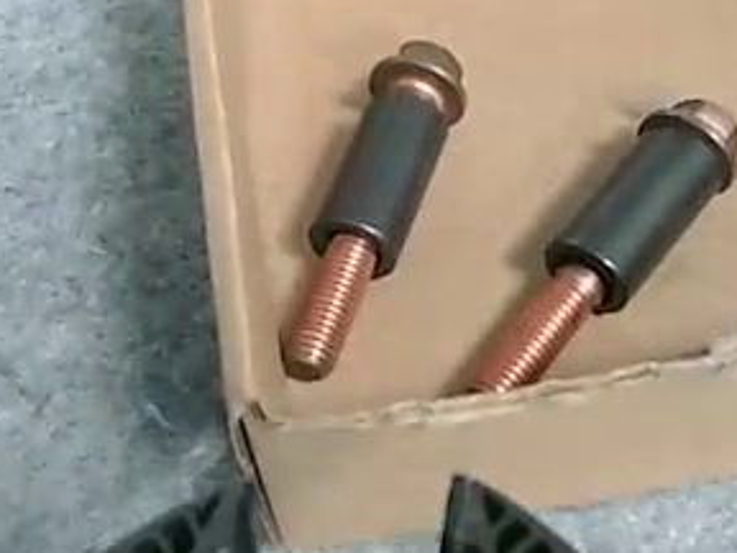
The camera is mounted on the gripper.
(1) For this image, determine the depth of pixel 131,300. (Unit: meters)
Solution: 0.226 meters.
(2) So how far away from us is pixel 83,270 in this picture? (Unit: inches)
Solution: 9.1 inches.
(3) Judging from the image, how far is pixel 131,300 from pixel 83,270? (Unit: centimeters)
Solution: 1.3 centimeters.
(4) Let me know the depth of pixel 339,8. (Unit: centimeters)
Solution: 27.0 centimeters.
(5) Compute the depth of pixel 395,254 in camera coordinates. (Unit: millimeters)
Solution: 216 millimeters.
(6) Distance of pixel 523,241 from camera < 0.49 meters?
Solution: Yes.
